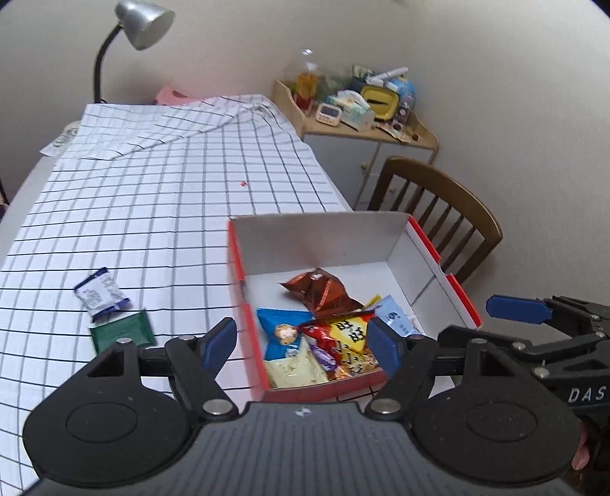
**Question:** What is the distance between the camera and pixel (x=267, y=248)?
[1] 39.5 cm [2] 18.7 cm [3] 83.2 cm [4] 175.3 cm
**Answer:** 1

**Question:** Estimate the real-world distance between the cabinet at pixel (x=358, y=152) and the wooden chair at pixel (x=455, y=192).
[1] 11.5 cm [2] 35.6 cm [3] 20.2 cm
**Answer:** 2

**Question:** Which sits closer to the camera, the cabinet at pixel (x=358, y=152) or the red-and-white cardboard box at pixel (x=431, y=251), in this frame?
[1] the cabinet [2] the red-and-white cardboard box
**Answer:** 2

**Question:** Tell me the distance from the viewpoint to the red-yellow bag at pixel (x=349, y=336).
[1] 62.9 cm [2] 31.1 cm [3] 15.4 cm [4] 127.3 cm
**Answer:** 2

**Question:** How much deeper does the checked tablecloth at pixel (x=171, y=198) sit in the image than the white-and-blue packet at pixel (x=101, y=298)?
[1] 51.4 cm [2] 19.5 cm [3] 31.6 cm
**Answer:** 2

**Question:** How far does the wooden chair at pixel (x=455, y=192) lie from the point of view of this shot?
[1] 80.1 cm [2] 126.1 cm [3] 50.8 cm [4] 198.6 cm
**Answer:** 1

